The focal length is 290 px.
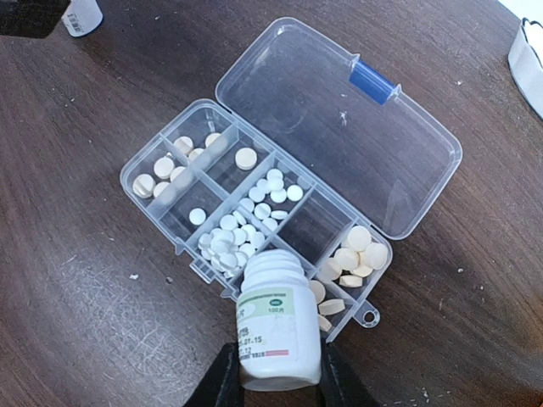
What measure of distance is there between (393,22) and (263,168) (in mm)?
189

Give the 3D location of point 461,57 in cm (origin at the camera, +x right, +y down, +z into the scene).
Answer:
(16.9, -13.2, 20.1)

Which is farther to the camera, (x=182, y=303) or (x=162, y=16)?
(x=162, y=16)

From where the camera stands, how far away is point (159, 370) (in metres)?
0.118

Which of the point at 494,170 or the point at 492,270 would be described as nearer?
the point at 492,270

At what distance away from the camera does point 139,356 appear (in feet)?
0.389

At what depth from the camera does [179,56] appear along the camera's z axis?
17.3cm

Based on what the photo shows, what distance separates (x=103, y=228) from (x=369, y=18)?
251 mm

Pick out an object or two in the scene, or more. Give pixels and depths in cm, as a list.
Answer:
- white bottle [276,326]: 8.0 cm
- box [145,197]: 14.0 cm
- blue latch [373,82]: 14.0 cm

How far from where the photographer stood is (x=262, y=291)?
0.297ft

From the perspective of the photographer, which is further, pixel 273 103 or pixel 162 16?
pixel 162 16

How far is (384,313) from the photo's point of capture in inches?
5.31

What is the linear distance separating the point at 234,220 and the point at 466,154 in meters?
0.161

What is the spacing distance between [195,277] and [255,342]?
65 mm

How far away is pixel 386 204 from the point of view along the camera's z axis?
0.152 metres

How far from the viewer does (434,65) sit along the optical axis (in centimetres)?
19.2

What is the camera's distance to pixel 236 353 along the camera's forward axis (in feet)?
0.274

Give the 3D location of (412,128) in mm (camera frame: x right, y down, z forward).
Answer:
(89, -48, 169)
